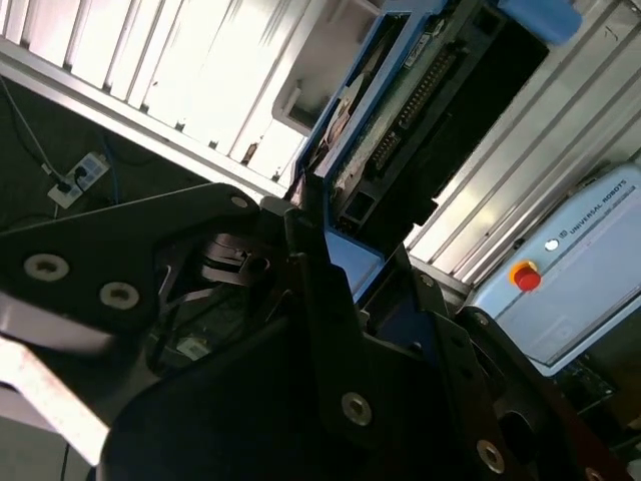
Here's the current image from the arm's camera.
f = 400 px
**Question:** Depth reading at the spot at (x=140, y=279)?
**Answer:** 0.075 m

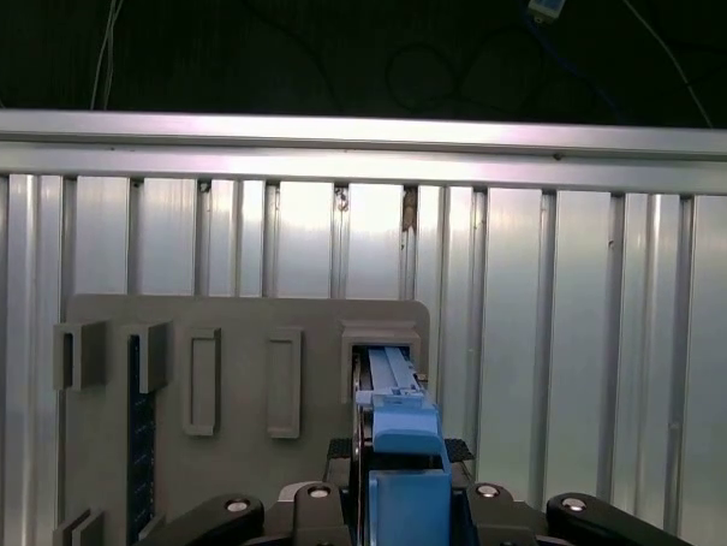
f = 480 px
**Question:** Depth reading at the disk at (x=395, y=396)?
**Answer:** 0.149 m

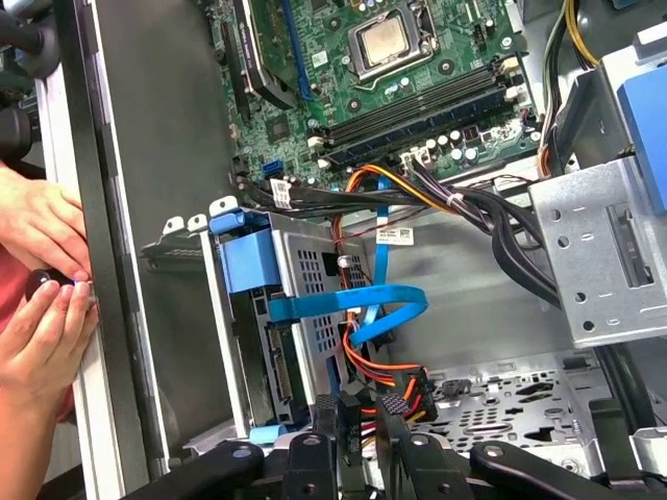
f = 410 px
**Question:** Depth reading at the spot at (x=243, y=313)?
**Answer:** 0.213 m

